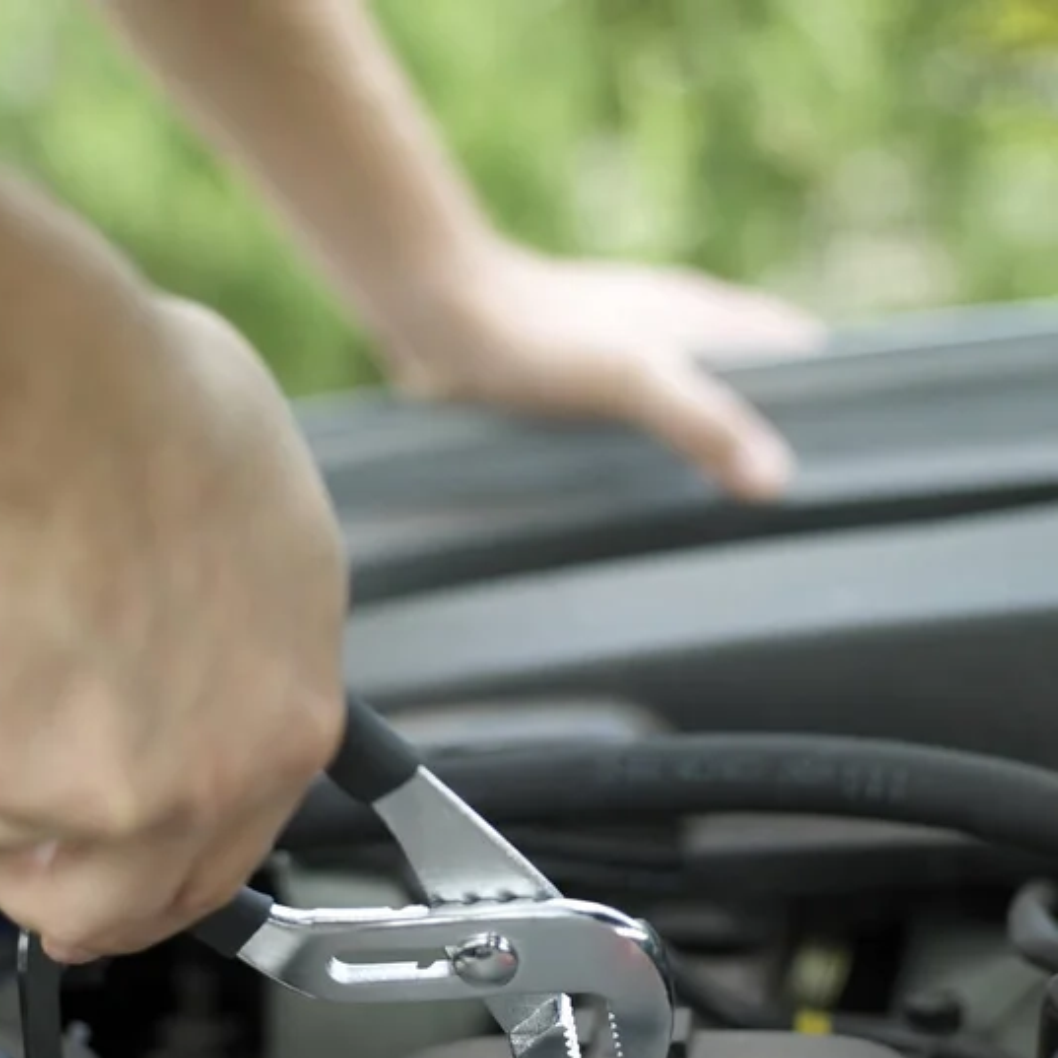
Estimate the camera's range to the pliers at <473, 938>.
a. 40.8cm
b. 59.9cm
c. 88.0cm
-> b
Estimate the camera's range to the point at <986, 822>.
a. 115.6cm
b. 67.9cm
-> b
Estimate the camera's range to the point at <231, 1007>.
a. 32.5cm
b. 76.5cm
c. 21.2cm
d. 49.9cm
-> b
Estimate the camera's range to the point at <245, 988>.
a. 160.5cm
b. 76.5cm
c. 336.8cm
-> b
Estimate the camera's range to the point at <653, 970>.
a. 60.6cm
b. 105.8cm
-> a
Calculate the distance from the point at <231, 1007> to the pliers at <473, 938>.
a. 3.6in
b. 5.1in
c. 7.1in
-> c
